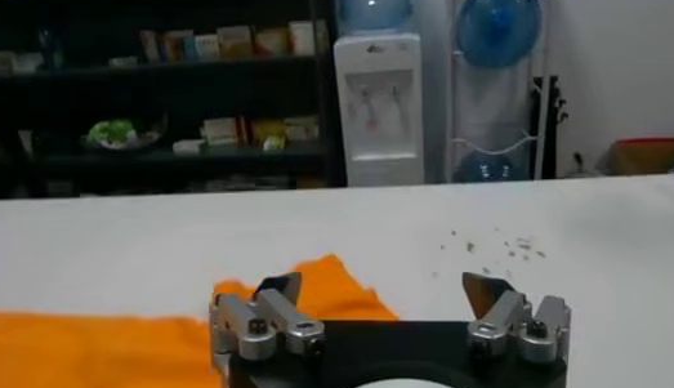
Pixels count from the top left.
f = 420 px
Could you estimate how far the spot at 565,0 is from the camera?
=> Roughly 157.9 centimeters
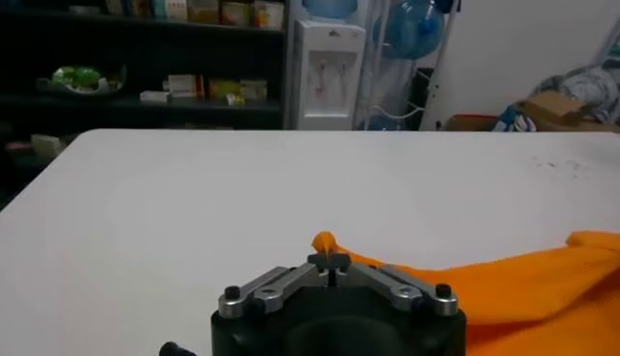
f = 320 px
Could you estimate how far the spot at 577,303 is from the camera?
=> Roughly 31.4 centimeters
